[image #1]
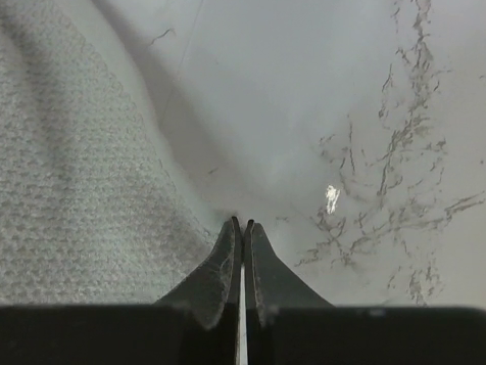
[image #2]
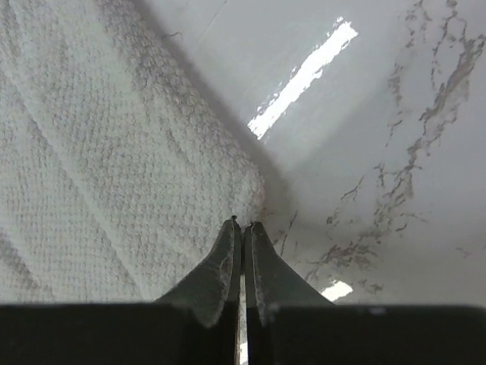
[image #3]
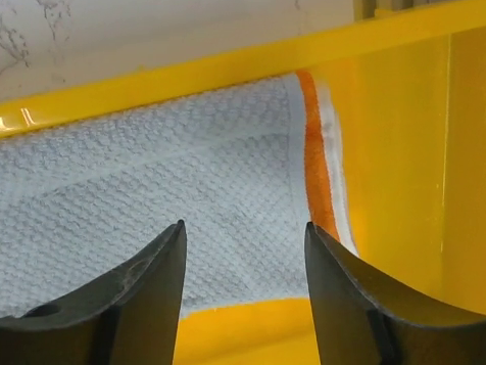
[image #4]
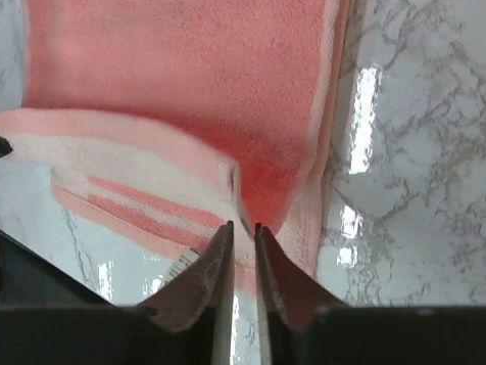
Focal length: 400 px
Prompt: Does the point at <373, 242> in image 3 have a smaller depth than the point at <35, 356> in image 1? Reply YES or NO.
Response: NO

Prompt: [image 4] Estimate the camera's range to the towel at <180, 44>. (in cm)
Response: 20.2

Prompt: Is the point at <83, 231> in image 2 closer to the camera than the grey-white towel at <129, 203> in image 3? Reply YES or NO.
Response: NO

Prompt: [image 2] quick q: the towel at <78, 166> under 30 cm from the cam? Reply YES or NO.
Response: YES

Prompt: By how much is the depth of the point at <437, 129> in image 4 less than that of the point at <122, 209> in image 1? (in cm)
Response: 2.9

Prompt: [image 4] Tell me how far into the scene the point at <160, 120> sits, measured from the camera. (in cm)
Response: 21.3

